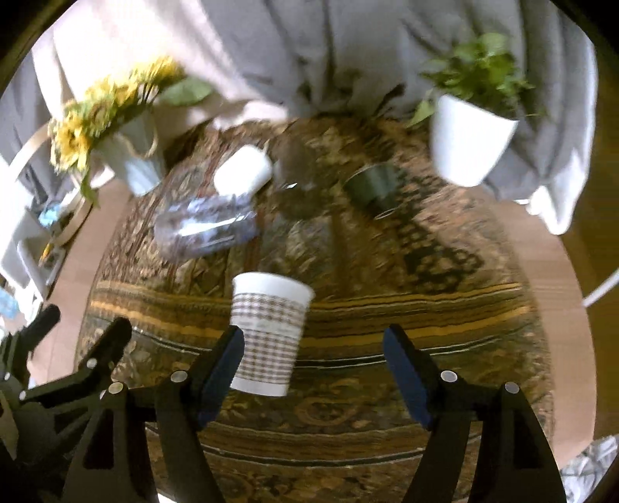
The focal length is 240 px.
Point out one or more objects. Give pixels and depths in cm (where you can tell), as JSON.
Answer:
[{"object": "patterned brown-and-gold woven cloth", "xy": [387, 321]}, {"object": "dark green can", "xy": [371, 185], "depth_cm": 26.6}]

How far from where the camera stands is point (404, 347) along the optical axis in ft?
0.29

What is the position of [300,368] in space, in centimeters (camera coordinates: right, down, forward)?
(-1.1, 9.7, 21.1)

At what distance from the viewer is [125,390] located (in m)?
0.06

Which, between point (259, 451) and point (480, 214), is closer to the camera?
point (259, 451)

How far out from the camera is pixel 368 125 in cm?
42.6

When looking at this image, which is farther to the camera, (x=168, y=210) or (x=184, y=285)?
(x=184, y=285)

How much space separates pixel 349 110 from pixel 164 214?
39.8 centimetres

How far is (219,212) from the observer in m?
0.25

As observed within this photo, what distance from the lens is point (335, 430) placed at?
0.579ft

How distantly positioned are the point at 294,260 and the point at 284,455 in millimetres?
210

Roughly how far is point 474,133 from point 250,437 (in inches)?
17.73

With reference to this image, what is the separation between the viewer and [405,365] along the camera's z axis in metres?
0.09

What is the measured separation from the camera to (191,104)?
36.6 centimetres

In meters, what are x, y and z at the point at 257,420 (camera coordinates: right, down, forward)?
(-0.050, 0.144, 0.185)

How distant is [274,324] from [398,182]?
0.29 metres

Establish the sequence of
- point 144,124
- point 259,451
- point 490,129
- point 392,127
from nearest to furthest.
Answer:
point 259,451 < point 490,129 < point 144,124 < point 392,127

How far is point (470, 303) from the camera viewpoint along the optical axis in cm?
22.7
